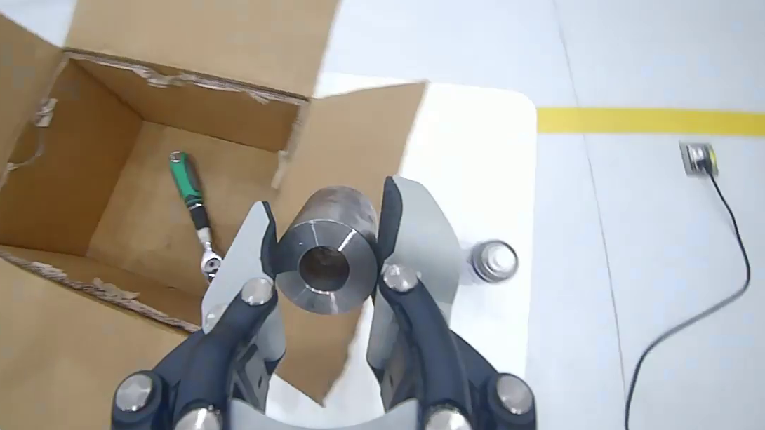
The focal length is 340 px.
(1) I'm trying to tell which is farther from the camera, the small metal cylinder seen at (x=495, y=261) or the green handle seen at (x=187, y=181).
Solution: the green handle
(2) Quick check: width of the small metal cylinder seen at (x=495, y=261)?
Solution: about 1.8 inches
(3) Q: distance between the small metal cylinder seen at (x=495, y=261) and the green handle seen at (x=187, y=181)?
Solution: about 15.6 inches
